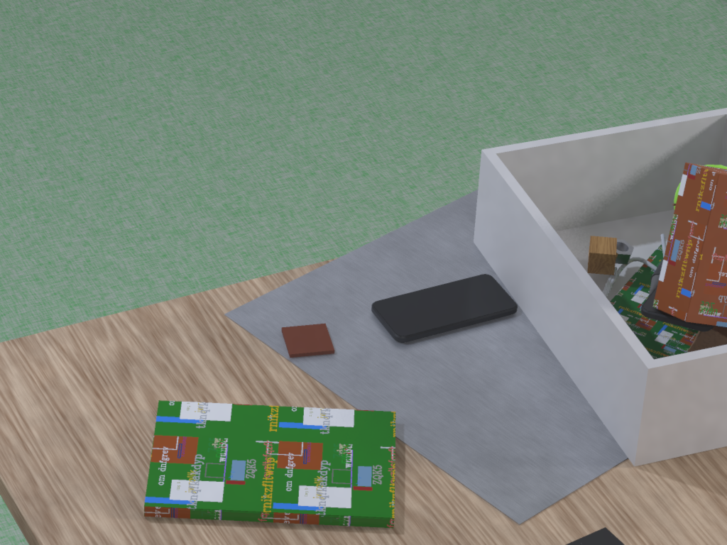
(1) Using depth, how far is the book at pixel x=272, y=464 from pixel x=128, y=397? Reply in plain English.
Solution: The straight-line distance between the book at pixel x=272, y=464 and pixel x=128, y=397 is 0.19 metres.
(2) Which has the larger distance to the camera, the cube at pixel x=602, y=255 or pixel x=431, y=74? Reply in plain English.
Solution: Of the cube at pixel x=602, y=255 and pixel x=431, y=74, the one sitting further away is pixel x=431, y=74.
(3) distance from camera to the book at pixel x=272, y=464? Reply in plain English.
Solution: Seen from the camera, the book at pixel x=272, y=464 lies at a depth of 2.35 metres.
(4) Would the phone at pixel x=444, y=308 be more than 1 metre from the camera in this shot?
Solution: yes
